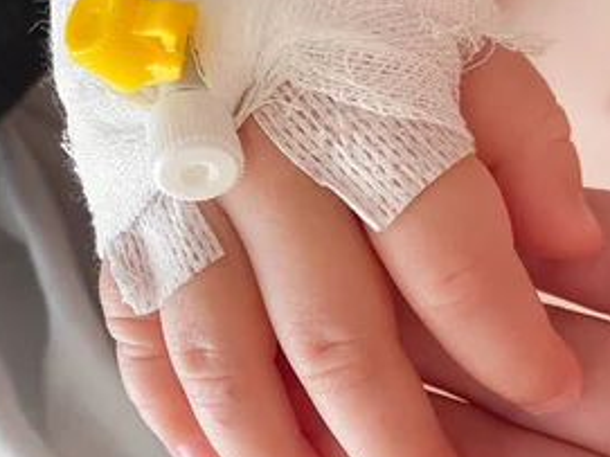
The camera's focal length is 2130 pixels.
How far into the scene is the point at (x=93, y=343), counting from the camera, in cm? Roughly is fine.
approximately 40 cm
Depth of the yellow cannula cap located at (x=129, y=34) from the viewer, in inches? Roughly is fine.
approximately 11 in
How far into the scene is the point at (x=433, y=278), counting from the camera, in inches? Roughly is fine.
approximately 11 in
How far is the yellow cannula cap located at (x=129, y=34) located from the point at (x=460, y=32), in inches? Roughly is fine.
approximately 2 in
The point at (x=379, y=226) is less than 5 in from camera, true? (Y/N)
N
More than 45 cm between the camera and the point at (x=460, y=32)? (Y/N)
N
